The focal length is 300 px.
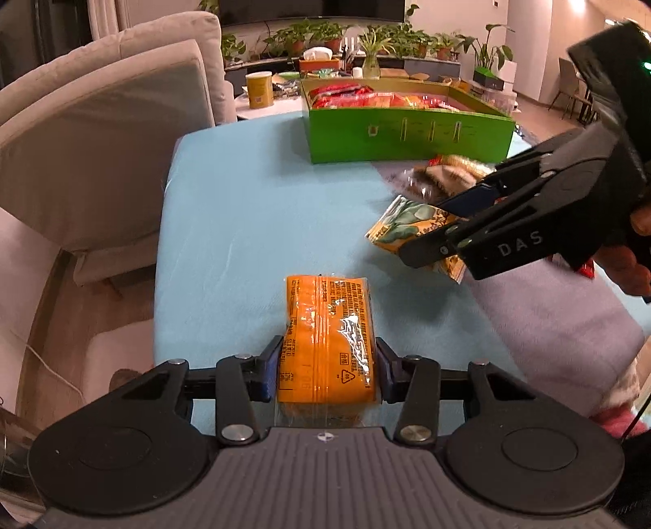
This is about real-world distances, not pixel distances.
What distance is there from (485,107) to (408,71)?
8.068 ft

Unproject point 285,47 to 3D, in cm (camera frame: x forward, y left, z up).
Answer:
(191.5, 31.4, 177.5)

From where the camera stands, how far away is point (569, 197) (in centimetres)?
8.4

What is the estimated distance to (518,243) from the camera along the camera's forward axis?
4.03 inches

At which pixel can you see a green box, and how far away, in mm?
(407,134), 334 mm

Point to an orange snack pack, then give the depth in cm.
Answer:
(327, 337), 13.2 cm

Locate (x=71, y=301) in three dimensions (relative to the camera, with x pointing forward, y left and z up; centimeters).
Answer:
(85.8, 96.4, -10.9)

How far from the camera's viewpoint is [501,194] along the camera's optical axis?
0.195m

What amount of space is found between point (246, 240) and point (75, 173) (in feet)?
1.659

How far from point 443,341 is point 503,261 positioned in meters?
0.085

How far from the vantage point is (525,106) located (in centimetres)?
289.4

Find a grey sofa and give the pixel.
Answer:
(94, 134)

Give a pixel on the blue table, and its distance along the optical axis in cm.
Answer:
(252, 211), 27.8 cm

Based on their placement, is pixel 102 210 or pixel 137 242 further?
pixel 137 242

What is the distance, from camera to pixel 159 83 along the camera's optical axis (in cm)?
36.2

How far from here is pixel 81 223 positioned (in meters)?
0.580

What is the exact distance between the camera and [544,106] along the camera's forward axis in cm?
309.5

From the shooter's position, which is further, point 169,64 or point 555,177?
point 169,64

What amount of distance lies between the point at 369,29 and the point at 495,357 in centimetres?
286.4

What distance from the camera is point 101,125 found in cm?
37.5

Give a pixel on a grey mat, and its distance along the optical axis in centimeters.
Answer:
(549, 309), 19.3 centimeters

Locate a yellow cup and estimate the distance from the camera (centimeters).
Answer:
(258, 89), 82.5 centimeters

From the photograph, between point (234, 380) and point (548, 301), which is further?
point (548, 301)
